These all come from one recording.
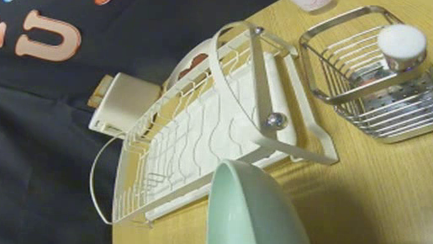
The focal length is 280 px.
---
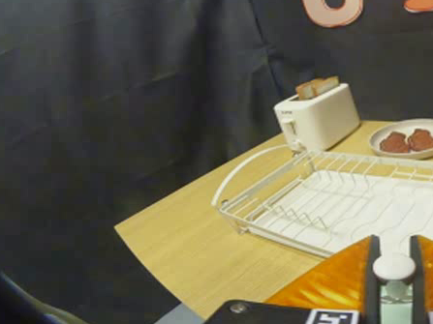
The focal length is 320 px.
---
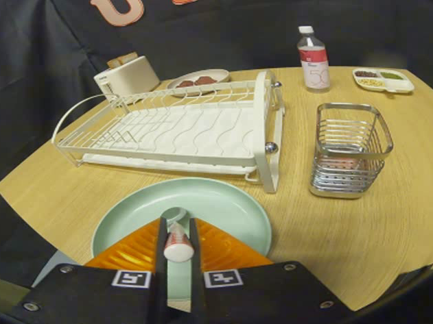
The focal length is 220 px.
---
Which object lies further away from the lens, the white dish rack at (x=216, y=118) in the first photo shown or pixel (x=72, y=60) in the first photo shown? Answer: pixel (x=72, y=60) in the first photo shown
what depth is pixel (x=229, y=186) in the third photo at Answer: approx. 275 millimetres
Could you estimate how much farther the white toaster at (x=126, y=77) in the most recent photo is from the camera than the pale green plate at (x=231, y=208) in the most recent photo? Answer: approx. 325 millimetres
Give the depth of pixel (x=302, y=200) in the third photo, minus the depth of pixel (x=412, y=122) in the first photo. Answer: 96 millimetres
